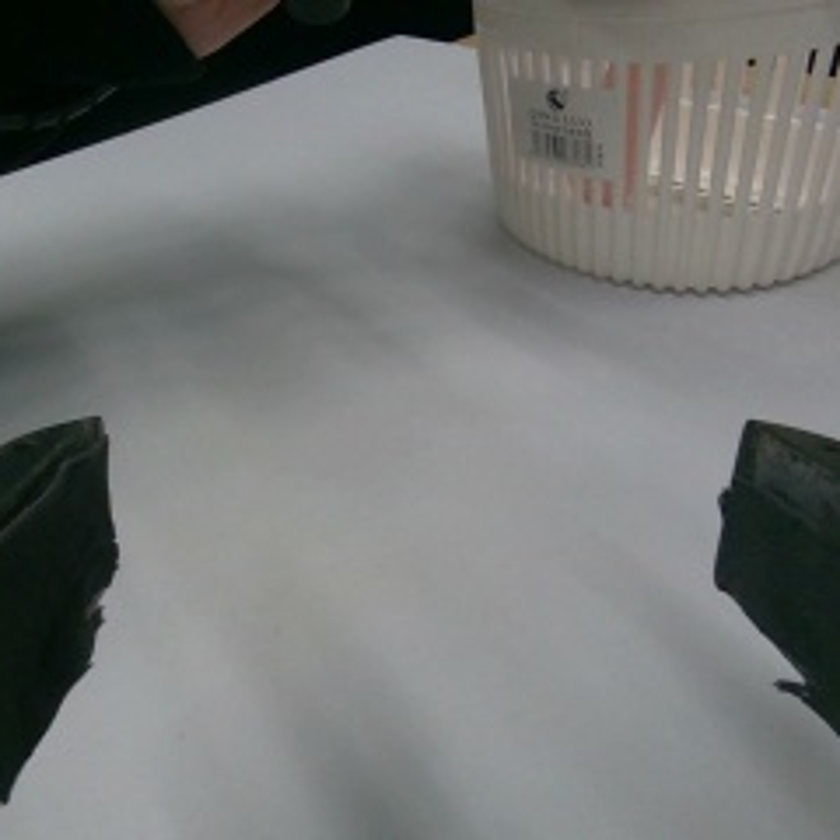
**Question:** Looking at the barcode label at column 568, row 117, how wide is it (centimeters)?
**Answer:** About 2.6 cm.

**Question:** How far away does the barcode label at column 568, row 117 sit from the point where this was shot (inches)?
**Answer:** About 10.1 in.

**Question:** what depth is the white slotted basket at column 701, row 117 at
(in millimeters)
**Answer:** About 232 mm.

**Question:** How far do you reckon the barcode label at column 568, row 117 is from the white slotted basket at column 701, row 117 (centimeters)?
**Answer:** About 4.3 cm.

